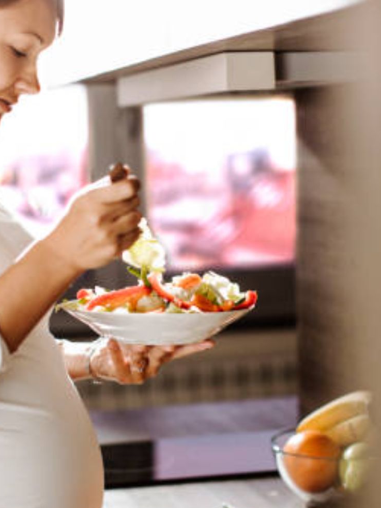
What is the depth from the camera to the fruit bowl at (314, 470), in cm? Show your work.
Edges: (275, 464), (369, 464)
Real span parallel to the image plane ≈ 13.8 cm
Apparent span = 369 - 275 = 94 px
Focal length ≈ 940 px
Distance from the camera = focal length * real span / apparent span = 940 * 13.8 / 94 = 138.0 cm
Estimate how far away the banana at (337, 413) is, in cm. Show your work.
Edges: (296, 428), (369, 398)
Real span parallel to the image plane ≈ 12.1 cm
Apparent span = sqrt((369 - 296)^2 + (428 - 398)^2) = 79 px
Distance from the camera = focal length * real span / apparent span = 940 * 12.1 / 79 = 144.0 cm
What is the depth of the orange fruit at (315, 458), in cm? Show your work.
Edges: (311, 430), (311, 494)
Real span parallel to the image plane ≈ 9.5 cm
Apparent span = 494 - 430 = 64 px
Distance from the camera = focal length * real span / apparent span = 940 * 9.5 / 64 = 139.5 cm
